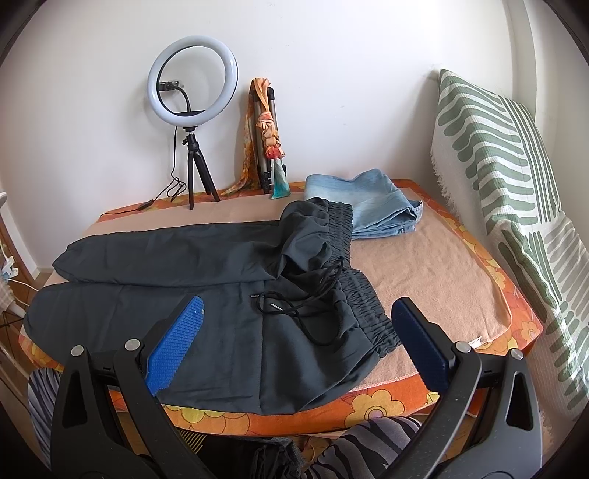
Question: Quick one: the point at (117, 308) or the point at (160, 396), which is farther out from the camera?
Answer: The point at (117, 308).

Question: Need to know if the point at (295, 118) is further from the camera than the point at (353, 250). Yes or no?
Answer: Yes.

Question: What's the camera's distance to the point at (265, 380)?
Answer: 7.9 inches.

